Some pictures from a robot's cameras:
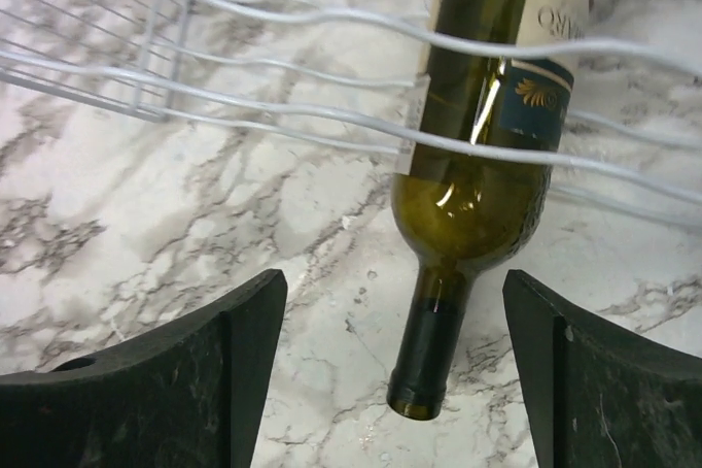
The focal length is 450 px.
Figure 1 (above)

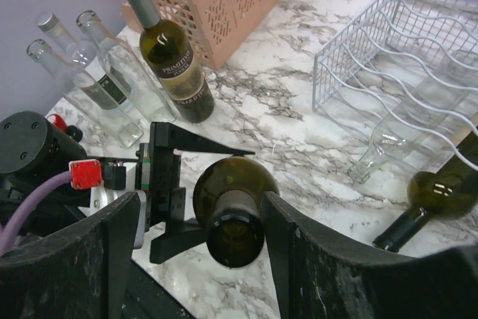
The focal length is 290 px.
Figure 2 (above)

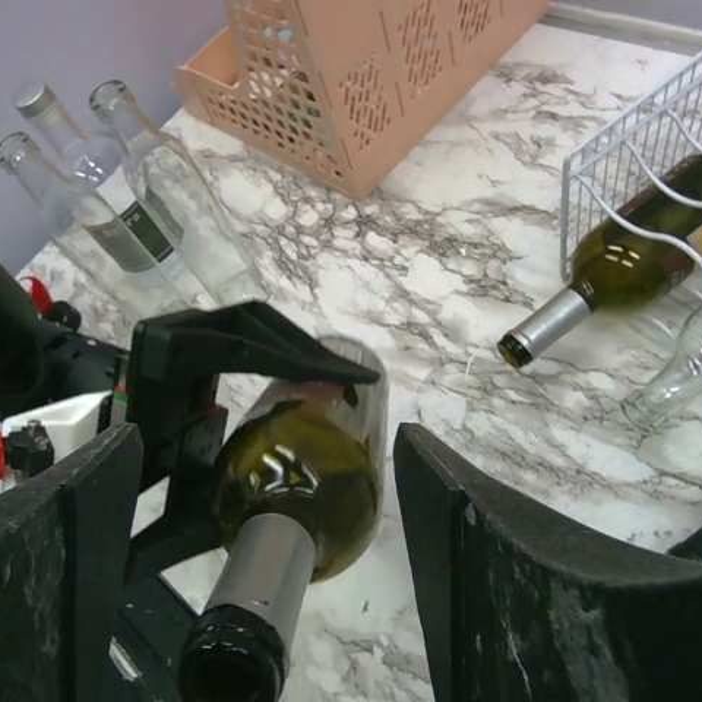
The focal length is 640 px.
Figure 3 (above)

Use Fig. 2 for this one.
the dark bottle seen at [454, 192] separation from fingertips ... 36.9 cm.
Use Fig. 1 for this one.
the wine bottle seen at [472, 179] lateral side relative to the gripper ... Right.
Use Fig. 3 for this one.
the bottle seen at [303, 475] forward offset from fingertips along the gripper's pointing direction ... 3.9 cm.
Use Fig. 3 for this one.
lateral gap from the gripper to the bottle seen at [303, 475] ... 0.9 cm right.
